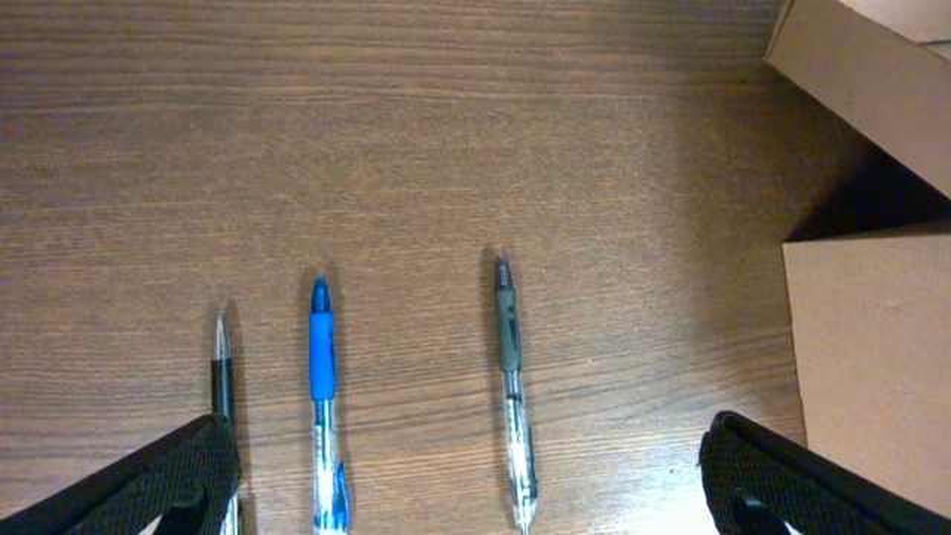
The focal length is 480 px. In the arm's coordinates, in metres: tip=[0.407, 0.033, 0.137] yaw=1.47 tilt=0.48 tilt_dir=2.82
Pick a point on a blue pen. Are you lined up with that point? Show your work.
Blue pen: at (332, 506)
Where the gripper would land: (441, 338)
Offset right in the image ≈ -0.051 m
Offset up in the image ≈ -0.080 m
Image right, in the arm's axes = (cos(yaw), sin(yaw)) = (cos(1.47), sin(1.47)) = (0.101, 0.995)
Image up, in the arm's axes = (-sin(yaw), cos(yaw)) = (-0.995, 0.101)
Move = offset right · image right + offset up · image up = -0.051 · (0.101, 0.995) + (-0.080) · (-0.995, 0.101) = (0.074, -0.059) m
Target = tip + move = (0.407, 0.033) + (0.074, -0.059) = (0.481, -0.026) m
Length of the move = √(0.074² + (-0.059)²) = 0.095 m
Lined up (within 0.02 m)? 0.095 ≥ 0.02, so no
